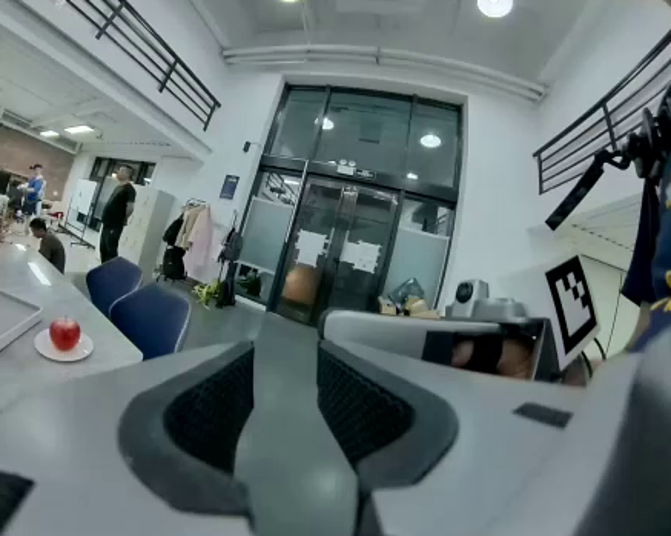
> Under 8 meters from the camera, the surface at (450, 97)? Return a boolean.
True
> camera distance: the surface at (266, 440) less than the surface at (329, 297)? Return a boolean.
True
> Can you tell me which is farther away, the surface at (114, 74) or the surface at (284, 251)?
The surface at (284, 251).
> Depth to the surface at (341, 218), please. Give it in m.
~3.79 meters.
> What is the Euclidean distance between the surface at (266, 440) and the surface at (329, 297) in m?
~2.56 meters.
> Let me know the depth of the surface at (307, 312). Give it in m.
~3.81 meters.
> Give the 3D distance separating the surface at (450, 97) and the surface at (341, 218). Give it in m.
~3.00 meters.
